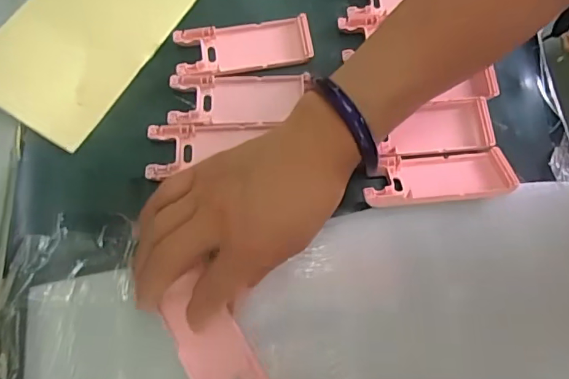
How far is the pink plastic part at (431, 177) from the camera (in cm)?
33.8
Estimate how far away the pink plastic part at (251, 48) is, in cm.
37.8
